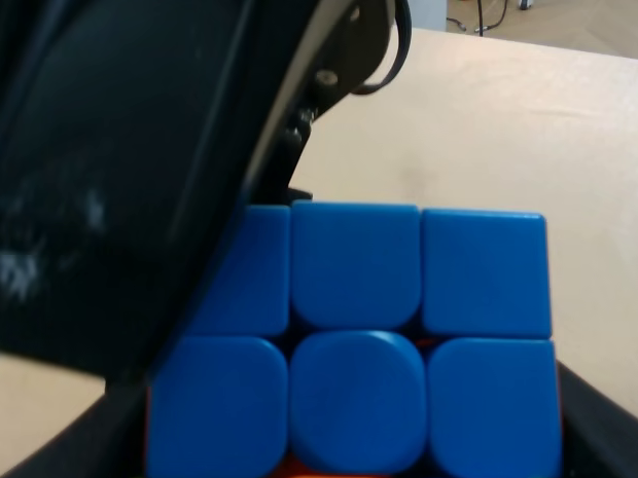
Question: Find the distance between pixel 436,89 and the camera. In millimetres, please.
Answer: Roughly 666 mm.

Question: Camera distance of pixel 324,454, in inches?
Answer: Roughly 3.1 in.

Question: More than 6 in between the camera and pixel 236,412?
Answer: No.

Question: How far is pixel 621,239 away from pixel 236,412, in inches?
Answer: Roughly 18.7 in.

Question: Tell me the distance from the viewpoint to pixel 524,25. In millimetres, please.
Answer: Roughly 1888 mm.

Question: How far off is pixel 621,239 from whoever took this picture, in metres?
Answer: Roughly 0.486 m.

